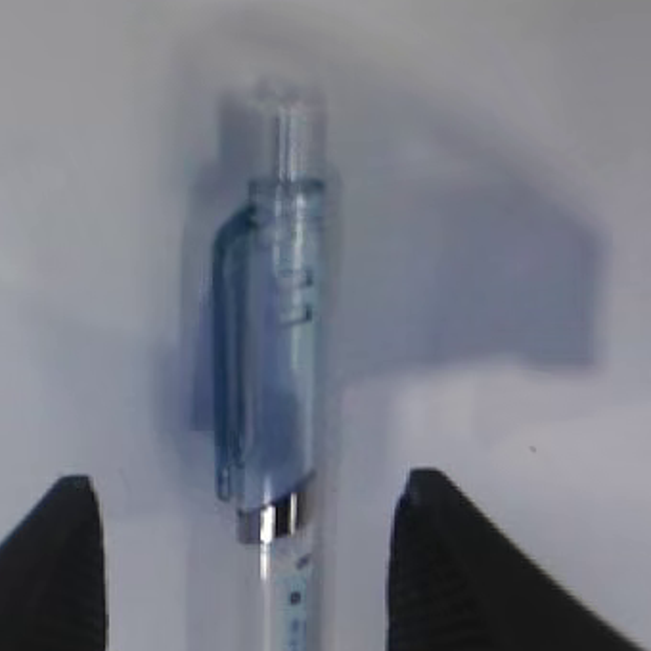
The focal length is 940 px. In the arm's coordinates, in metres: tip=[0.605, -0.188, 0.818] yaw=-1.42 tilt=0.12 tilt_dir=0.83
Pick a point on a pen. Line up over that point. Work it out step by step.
Pen: at (269, 257)
Where the gripper would land: (245, 442)
Offset right in the picture ≈ 0.003 m
Offset up in the picture ≈ 0.028 m
Picture right, in the arm's axes = (cos(yaw), sin(yaw)) = (cos(-1.42), sin(-1.42)) = (0.150, -0.989)
Picture up, in the arm's axes = (-sin(yaw), cos(yaw)) = (0.989, 0.150)
Move = offset right × picture right + offset up × picture up = 0.003 × (0.150, -0.989) + 0.028 × (0.989, 0.150) = (0.028, 0.001) m
Target = tip + move = (0.605, -0.188) + (0.028, 0.001) = (0.633, -0.187) m
Distance to move = √(0.028² + 0.001²) = 0.028 m
Lined up before the move (within 0.02 m)? 0.028 ≥ 0.02, so no
